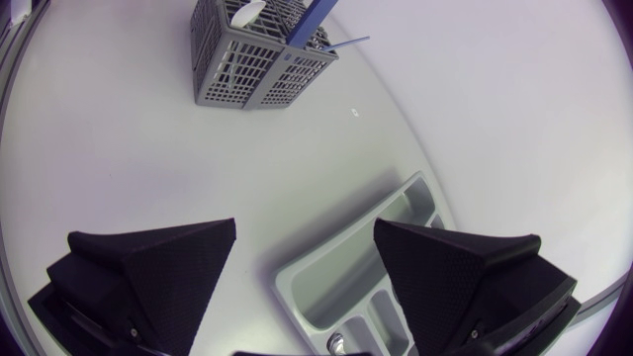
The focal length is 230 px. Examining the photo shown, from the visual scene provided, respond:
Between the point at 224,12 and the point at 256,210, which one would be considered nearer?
the point at 224,12

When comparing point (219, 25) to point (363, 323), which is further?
point (363, 323)

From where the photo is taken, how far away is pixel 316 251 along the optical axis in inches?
8.55

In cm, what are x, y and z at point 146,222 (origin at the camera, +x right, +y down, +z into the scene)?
(-14.9, 5.2, 16.5)

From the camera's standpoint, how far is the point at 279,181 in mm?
276

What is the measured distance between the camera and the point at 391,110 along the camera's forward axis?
592 mm

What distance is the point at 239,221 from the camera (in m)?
0.225

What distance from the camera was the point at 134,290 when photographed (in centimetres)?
3.5

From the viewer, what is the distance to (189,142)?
0.225 metres

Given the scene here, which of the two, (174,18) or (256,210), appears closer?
(256,210)

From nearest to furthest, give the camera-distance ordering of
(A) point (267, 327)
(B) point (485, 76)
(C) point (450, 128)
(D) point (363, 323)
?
1. (A) point (267, 327)
2. (D) point (363, 323)
3. (B) point (485, 76)
4. (C) point (450, 128)

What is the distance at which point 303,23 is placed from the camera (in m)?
0.179

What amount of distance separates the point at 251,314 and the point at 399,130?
54.5 centimetres

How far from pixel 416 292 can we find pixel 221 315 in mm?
187

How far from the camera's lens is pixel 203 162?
226mm

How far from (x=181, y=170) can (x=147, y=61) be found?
16.9 cm

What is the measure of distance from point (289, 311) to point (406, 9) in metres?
0.784

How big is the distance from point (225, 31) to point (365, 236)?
1.050ft

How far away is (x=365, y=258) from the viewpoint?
30.3 cm

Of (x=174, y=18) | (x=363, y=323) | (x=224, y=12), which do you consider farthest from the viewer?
(x=174, y=18)

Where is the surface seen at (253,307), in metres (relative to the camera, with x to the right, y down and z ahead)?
(-0.054, 0.142, 0.191)

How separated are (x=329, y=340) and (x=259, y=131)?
27.8 centimetres

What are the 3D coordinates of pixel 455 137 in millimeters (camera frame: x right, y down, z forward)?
(434, -84, 554)
